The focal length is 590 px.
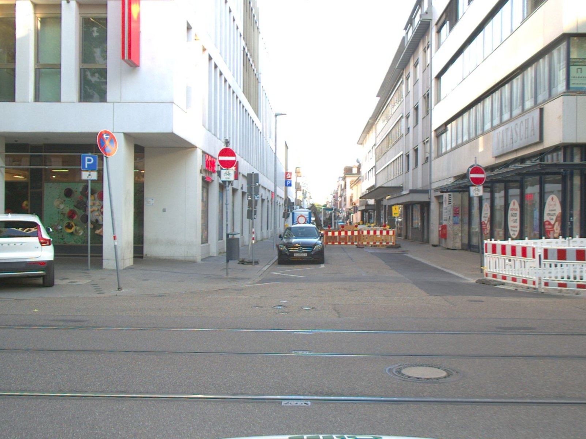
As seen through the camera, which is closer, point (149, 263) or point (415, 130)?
point (149, 263)

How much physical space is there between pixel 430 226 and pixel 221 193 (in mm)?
15397

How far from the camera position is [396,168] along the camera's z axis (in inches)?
2156

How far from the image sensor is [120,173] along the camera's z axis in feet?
56.5

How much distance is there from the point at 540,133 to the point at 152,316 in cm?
1396

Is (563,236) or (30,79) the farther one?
(30,79)

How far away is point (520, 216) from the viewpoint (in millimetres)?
22378

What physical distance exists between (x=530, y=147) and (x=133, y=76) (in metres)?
13.2

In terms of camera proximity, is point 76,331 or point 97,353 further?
point 76,331

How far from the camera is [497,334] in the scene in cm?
808

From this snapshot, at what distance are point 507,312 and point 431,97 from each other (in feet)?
93.8

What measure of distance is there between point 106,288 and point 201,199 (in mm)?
7820

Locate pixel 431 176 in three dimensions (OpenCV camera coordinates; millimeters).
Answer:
(8658, -2540, 36870)

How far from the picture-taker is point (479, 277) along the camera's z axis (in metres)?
17.0

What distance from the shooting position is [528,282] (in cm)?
1406

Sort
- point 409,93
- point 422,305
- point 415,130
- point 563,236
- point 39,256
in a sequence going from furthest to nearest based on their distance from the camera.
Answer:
point 409,93 > point 415,130 > point 563,236 > point 39,256 > point 422,305

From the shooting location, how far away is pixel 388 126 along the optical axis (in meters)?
60.3

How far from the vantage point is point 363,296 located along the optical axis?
12.3 metres

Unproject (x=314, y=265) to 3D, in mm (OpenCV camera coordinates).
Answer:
(753, 1586, 21291)

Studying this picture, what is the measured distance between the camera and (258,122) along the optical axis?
4115 centimetres

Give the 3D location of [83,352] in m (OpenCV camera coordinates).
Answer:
(-2.49, 1.50, 7.08)

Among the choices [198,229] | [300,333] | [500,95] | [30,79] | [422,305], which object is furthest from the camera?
[500,95]

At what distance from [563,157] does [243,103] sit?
19359mm
